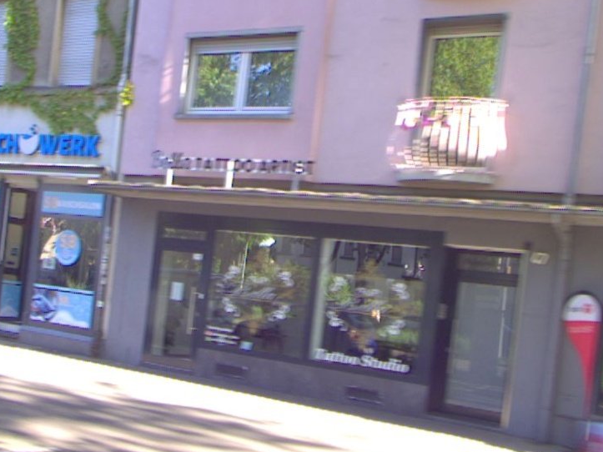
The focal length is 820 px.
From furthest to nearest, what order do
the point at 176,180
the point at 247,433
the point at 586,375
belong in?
the point at 176,180
the point at 586,375
the point at 247,433

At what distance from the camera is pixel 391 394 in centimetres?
1246

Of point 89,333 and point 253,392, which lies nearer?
point 253,392

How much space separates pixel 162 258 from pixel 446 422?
19.1ft

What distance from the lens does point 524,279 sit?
11.8 meters

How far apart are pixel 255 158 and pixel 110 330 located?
4.21 metres

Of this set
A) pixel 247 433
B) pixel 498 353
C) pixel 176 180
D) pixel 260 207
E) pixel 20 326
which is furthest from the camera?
pixel 20 326

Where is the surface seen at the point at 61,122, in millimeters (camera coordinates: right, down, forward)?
(-4695, -1943, 16170)

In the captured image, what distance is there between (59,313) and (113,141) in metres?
3.38

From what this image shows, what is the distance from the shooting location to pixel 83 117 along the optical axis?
16.0 meters

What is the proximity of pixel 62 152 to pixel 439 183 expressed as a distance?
767 centimetres

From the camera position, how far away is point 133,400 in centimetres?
1066

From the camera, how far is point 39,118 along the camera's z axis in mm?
16521

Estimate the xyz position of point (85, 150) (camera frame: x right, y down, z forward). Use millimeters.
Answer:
(-4166, -1385, 15902)

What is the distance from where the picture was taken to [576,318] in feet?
37.2

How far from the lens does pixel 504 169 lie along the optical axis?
12061 mm

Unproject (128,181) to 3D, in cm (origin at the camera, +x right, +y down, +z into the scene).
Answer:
(-321, -78, 1531)

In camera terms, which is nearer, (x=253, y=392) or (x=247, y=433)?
(x=247, y=433)

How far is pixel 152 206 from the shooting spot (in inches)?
591

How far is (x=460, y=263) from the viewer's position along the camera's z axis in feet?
41.9

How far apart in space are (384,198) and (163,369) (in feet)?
16.2

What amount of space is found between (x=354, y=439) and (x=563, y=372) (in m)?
3.37
